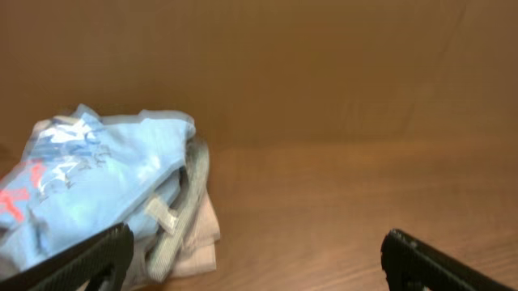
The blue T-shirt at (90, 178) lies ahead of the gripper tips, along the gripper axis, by 7 inches.
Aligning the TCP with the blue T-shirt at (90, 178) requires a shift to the left.
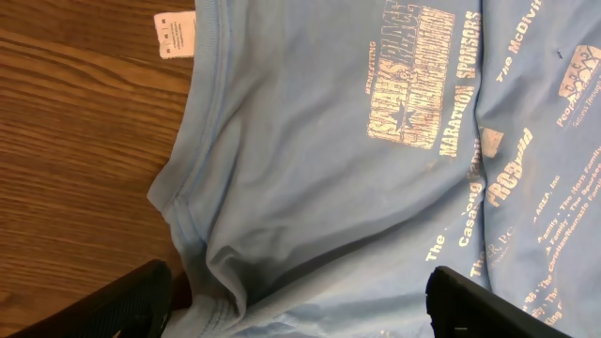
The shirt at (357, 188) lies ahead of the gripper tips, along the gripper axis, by 5 inches.
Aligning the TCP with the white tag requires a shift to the left.
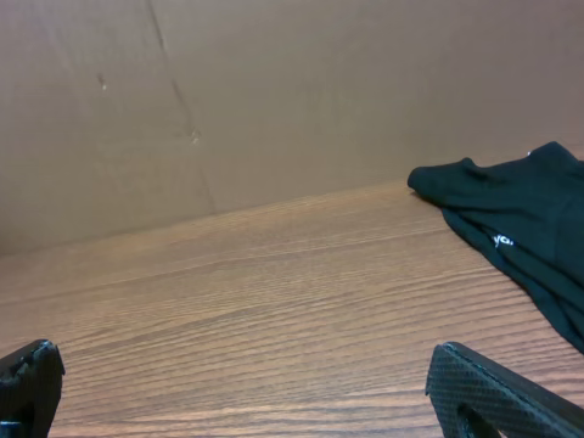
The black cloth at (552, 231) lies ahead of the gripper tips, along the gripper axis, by 10 inches.
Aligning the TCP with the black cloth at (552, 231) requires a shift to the right.
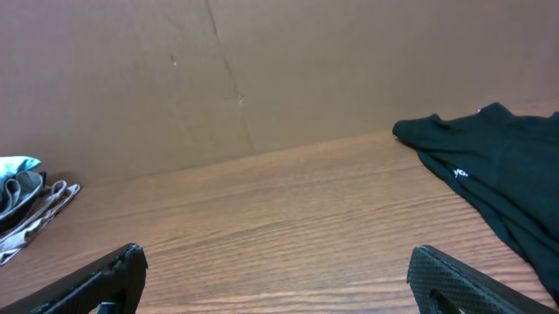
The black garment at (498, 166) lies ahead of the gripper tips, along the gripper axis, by 10 inches.
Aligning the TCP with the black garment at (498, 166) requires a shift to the right.
